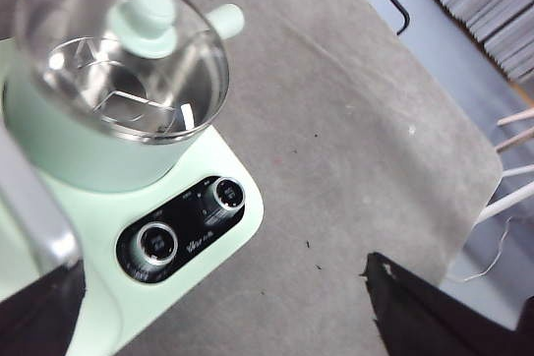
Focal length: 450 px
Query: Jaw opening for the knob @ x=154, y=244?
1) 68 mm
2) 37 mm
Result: 2) 37 mm
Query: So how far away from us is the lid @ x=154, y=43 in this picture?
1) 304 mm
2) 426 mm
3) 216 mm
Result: 1) 304 mm
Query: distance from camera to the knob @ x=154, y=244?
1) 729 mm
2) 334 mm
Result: 2) 334 mm
